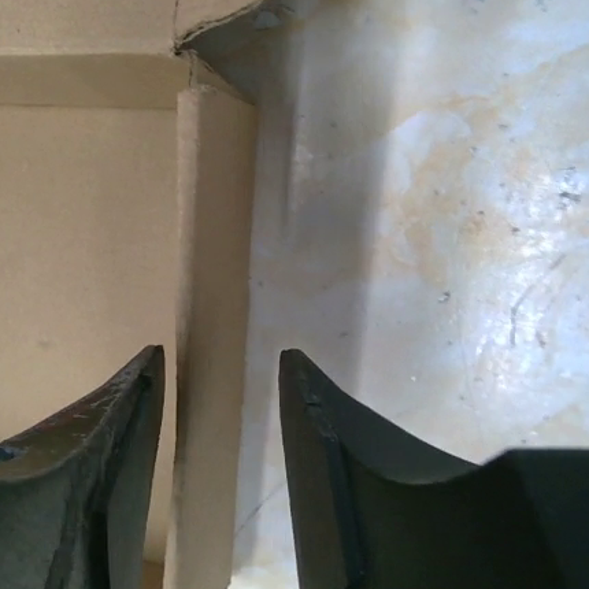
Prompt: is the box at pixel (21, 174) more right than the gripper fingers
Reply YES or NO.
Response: NO

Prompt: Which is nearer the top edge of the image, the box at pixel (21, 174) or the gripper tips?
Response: the box at pixel (21, 174)

